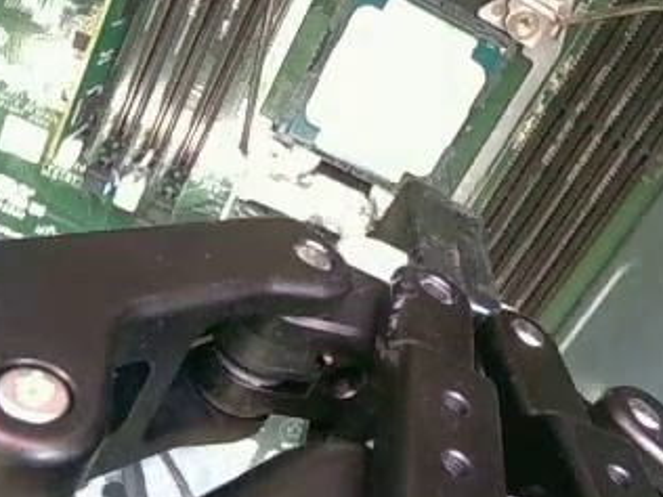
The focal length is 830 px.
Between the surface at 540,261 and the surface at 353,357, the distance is 7 inches.
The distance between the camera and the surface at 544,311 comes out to 11 inches.
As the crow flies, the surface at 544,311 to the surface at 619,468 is 8 inches.
